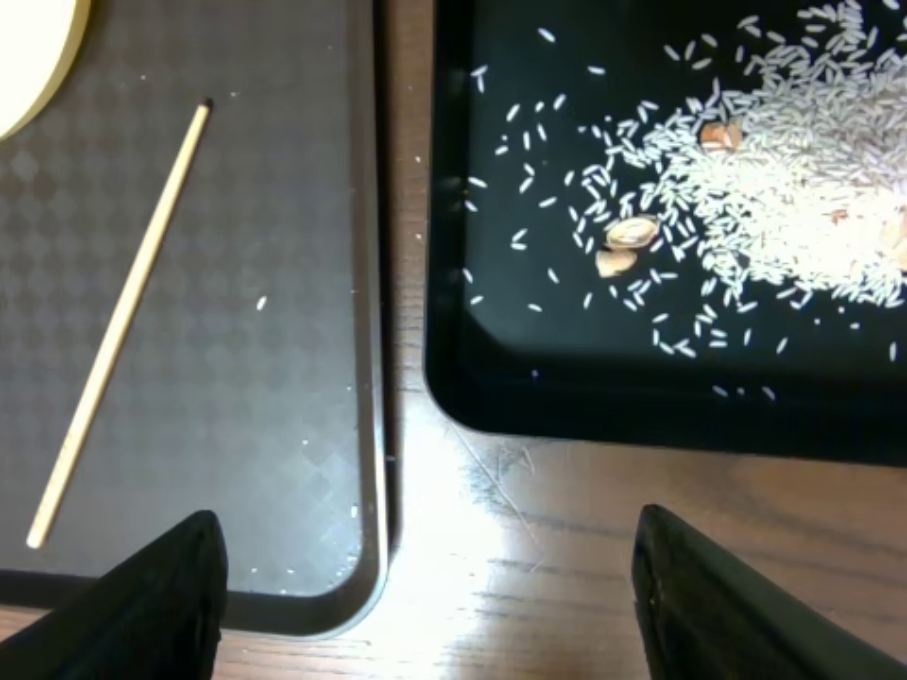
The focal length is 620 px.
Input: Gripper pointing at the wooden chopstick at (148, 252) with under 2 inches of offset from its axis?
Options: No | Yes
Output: No
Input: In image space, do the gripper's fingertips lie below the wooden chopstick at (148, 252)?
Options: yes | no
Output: yes
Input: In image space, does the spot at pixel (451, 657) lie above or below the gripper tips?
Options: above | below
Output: below
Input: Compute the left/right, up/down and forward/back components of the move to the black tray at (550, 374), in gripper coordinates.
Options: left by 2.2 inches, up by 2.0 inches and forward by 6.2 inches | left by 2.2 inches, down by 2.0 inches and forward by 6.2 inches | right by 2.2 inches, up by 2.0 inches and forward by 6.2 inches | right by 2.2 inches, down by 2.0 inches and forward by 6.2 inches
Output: right by 2.2 inches, down by 2.0 inches and forward by 6.2 inches
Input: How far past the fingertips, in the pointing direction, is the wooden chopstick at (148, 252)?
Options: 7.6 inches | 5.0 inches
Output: 7.6 inches
